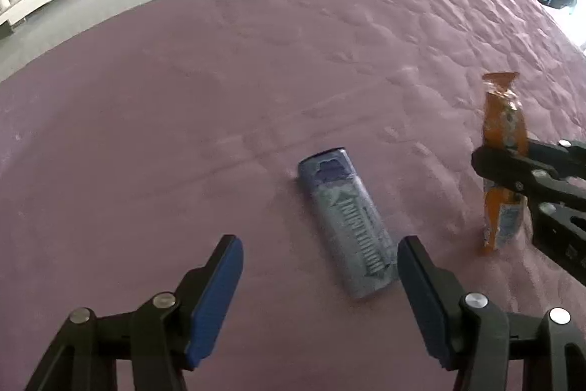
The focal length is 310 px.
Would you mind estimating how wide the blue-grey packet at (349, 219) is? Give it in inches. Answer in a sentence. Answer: The blue-grey packet at (349, 219) is approximately 1.2 inches in width.
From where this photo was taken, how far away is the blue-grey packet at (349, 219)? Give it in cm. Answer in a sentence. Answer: The distance from the camera to the blue-grey packet at (349, 219) is 14.9 centimeters.
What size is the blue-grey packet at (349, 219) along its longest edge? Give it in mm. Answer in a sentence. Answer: The longest measurement of the blue-grey packet at (349, 219) is around 77 millimeters.
